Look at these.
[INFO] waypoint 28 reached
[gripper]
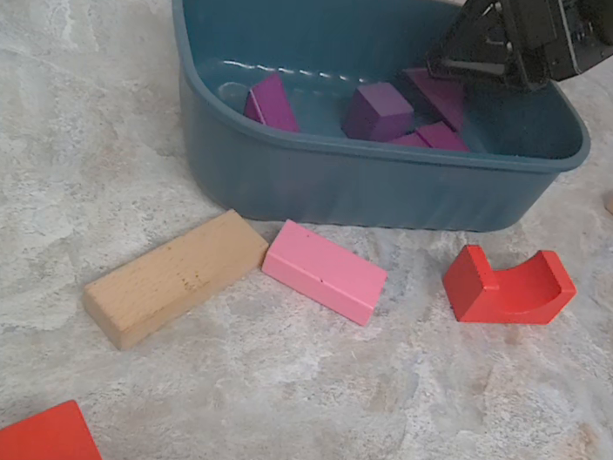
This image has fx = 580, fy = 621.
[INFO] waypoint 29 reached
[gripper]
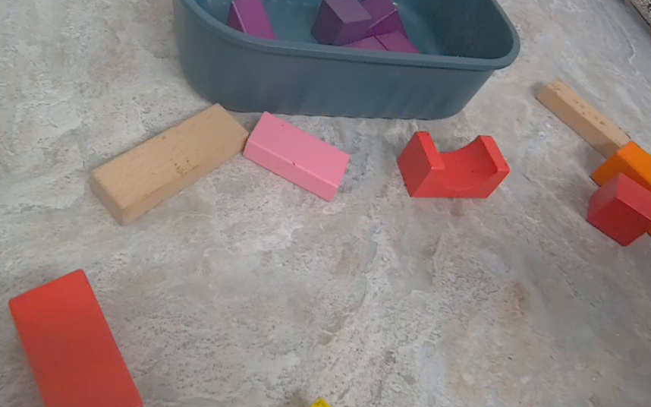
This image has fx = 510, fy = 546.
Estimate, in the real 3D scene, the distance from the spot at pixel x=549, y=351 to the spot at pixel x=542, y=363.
I get 10 mm.

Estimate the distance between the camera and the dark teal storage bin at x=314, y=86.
I'd estimate 334 mm.

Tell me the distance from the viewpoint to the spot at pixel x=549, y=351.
Close to 313 mm.

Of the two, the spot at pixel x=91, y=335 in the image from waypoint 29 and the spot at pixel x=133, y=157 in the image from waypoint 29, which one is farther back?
The spot at pixel x=133, y=157 in the image from waypoint 29 is farther.

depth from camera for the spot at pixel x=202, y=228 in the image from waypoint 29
Looks like 276 mm.

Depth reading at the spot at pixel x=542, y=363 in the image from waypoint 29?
About 307 mm from the camera.

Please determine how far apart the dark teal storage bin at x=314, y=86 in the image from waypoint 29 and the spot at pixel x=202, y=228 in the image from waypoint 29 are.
~119 mm

